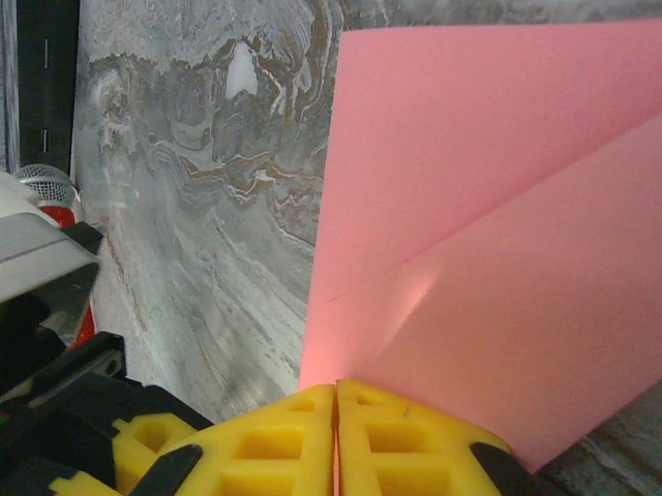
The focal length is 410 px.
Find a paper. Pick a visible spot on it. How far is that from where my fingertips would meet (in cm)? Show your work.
Where the fingertips would meet: at (336, 401), depth ≈ 9.3 cm
Paper: at (486, 286), depth ≈ 6.5 cm
Forward = object depth − fingertip depth = 6.5 − 9.3 = -2.8 cm
Right of the fingertips ≈ 2.4 cm
Down from the fingertips ≈ -2.9 cm
Distance = √(forward² + right² + down²) = √((-2.8)² + 2.4² + (-2.9)²) = 4.7 cm
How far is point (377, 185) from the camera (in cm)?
8.2
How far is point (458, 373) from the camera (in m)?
0.071
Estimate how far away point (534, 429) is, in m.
0.062
